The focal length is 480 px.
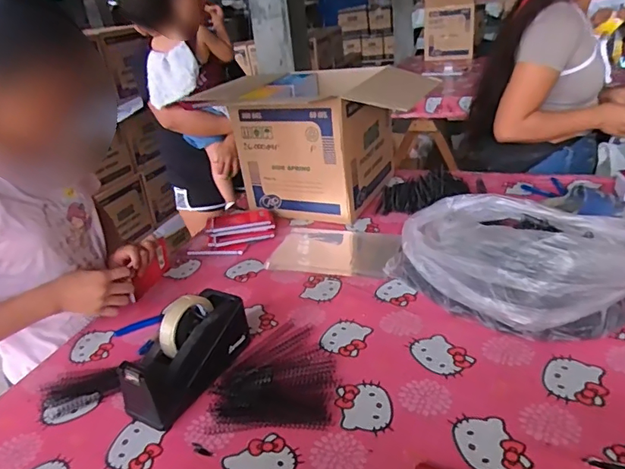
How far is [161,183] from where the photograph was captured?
2546 mm

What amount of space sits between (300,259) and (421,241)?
1.122ft

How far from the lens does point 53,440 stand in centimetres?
66.1

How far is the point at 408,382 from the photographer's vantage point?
2.256 feet

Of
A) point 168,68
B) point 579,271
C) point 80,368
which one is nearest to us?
point 579,271

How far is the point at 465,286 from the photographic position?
30.77 inches

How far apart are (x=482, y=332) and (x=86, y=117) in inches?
34.07

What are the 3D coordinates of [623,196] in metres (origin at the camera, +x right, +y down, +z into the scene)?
(0.692, -0.085, 1.096)

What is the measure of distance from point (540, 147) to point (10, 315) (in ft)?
4.388

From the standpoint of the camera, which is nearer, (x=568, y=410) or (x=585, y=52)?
(x=568, y=410)

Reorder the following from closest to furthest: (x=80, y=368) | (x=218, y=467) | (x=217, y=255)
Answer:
(x=218, y=467) → (x=80, y=368) → (x=217, y=255)

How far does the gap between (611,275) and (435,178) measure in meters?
0.603

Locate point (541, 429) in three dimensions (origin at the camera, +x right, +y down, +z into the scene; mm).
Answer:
(279, 238, 597)

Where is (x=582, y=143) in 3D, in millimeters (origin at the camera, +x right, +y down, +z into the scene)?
(755, -254, 1375)

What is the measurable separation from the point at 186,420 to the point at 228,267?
423mm

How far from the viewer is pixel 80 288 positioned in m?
0.821

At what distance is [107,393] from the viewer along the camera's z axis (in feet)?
2.380

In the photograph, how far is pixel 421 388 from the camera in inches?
26.61

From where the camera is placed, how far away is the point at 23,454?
2.099 ft

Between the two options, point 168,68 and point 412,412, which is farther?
point 168,68

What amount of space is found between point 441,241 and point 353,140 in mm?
353

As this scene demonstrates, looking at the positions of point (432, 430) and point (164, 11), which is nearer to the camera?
point (432, 430)

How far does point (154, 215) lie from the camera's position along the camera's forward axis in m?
2.529
